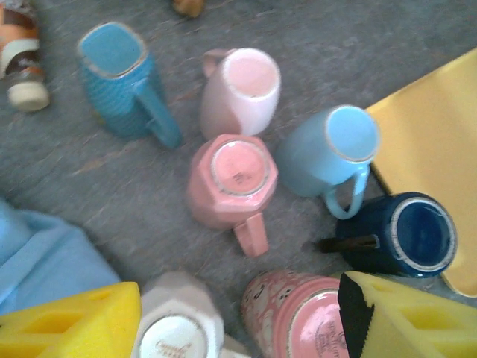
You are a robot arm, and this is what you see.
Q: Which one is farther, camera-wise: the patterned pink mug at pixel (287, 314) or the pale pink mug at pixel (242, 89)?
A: the pale pink mug
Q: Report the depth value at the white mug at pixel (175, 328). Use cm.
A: 20 centimeters
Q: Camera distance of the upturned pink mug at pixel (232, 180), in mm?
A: 228 millimeters
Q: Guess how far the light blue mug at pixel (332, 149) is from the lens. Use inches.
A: 10 inches
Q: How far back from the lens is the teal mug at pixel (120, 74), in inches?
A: 9 inches
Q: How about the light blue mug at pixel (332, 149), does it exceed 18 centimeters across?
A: no
